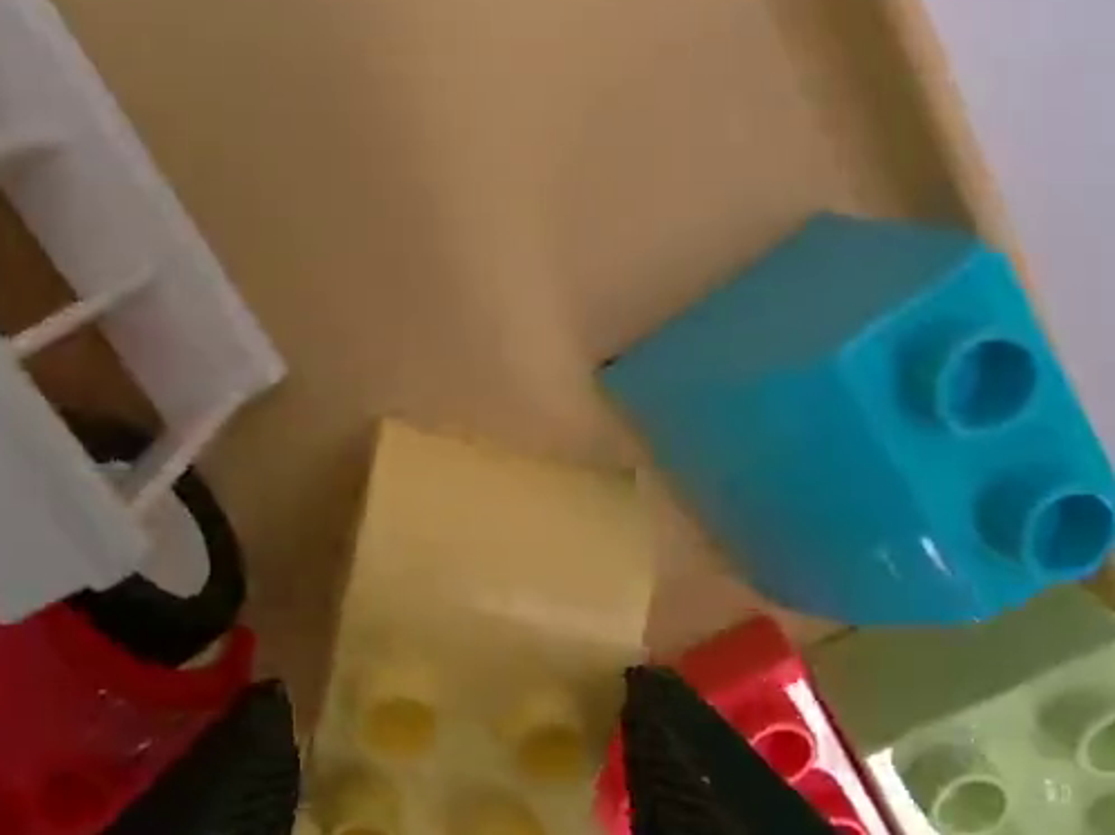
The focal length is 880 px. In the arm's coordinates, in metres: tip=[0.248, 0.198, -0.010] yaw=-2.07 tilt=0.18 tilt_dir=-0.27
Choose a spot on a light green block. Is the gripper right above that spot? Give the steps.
Light green block: pixel (1010, 735)
Going straight down, the gripper lands at: (462, 721)
Error right in the image ≈ 0.061 m
Error up in the image ≈ -0.004 m
Image right, in the arm's axes = (cos(yaw), sin(yaw)) = (cos(-2.07), sin(-2.07)) = (-0.479, -0.878)
Image up, in the arm's axes = (-sin(yaw), cos(yaw)) = (0.878, -0.479)
Move = error right × image right + error up × image up = 0.061 × (-0.479, -0.878) + (-0.004) × (0.878, -0.479) = (-0.033, -0.052) m
Goal = tip + move = (0.248, 0.198) + (-0.033, -0.052) = (0.215, 0.146) m
Length of the move = √((-0.033)² + (-0.052)²) = 0.062 m
Lined up (within 0.02 m)? 0.062 ≥ 0.02, so no
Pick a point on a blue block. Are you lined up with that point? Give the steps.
Blue block: pixel (842, 421)
Going straight down, the gripper lands at: (462, 721)
Error right in the image ≈ 0.034 m
Error up in the image ≈ 0.037 m
Image right, in the arm's axes = (cos(yaw), sin(yaw)) = (cos(-2.07), sin(-2.07)) = (-0.479, -0.878)
Image up, in the arm's axes = (-sin(yaw), cos(yaw)) = (0.878, -0.479)
Move = error right × image right + error up × image up = 0.034 × (-0.479, -0.878) + 0.037 × (0.878, -0.479) = (0.016, -0.048) m
Goal = tip + move = (0.248, 0.198) + (0.016, -0.048) = (0.264, 0.150) m
Length of the move = √(0.016² + (-0.048)²) = 0.051 m
Lined up (within 0.02 m)? 0.051 ≥ 0.02, so no
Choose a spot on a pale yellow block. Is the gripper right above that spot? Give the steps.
Pale yellow block: pixel (495, 556)
Going straight down, the gripper lands at: (462, 721)
Error right in the image ≈ 0.003 m
Error up in the image ≈ 0.020 m
Image right, in the arm's axes = (cos(yaw), sin(yaw)) = (cos(-2.07), sin(-2.07)) = (-0.479, -0.878)
Image up, in the arm's axes = (-sin(yaw), cos(yaw)) = (0.878, -0.479)
Move = error right × image right + error up × image up = 0.003 × (-0.479, -0.878) + 0.020 × (0.878, -0.479) = (0.016, -0.012) m
Goal = tip + move = (0.248, 0.198) + (0.016, -0.012) = (0.264, 0.186) m
Length of the move = √(0.016² + (-0.012)²) = 0.02000 m
Lined up (within 0.02 m)? 0.02000 ≥ 0.02, so no
